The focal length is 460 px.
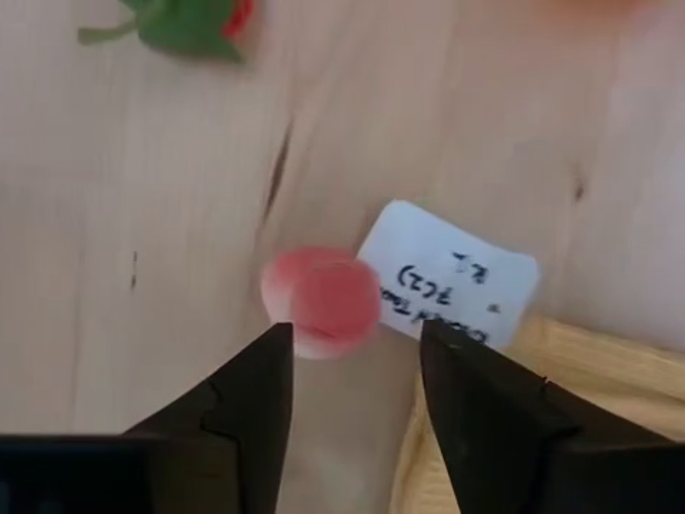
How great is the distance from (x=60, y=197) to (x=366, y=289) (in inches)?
3.14

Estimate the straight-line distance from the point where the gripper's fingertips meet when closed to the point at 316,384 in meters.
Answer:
0.017

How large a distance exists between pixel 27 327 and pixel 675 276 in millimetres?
169

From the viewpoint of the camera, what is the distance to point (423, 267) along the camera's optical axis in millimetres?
117

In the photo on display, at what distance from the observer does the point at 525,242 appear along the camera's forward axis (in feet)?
0.402

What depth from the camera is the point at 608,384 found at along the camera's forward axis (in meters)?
0.111

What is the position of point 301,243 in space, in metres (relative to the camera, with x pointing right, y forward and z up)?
(-0.011, 0.117, 0.003)

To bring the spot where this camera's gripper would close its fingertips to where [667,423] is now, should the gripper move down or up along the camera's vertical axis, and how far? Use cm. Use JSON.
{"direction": "down", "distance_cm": 1.8}

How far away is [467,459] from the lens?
3.24 inches

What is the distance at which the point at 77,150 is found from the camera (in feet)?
0.364

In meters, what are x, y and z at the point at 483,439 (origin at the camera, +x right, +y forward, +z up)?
(0.023, 0.077, -0.030)

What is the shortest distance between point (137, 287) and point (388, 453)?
3.06 inches

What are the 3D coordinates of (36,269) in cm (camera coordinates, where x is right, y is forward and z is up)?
(-7.8, 11.1, -0.3)

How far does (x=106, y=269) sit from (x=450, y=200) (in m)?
0.089

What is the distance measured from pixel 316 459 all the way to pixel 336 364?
0.083ft

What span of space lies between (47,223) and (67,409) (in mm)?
48

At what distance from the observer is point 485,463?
7.6cm

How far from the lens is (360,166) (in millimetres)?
118

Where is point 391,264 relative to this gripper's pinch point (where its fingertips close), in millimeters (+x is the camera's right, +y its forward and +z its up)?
(11, 7, 18)

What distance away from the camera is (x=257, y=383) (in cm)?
7.5

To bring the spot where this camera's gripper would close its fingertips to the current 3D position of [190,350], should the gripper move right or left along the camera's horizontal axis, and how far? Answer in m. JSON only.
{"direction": "left", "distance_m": 0.040}

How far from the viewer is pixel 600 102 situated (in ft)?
0.408
